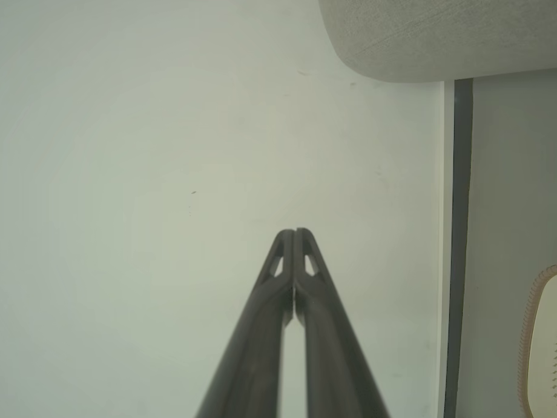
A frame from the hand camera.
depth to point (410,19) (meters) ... 0.245
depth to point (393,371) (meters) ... 0.799
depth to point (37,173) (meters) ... 0.599
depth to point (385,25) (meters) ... 0.280
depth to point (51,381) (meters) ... 0.725
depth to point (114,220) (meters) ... 0.635
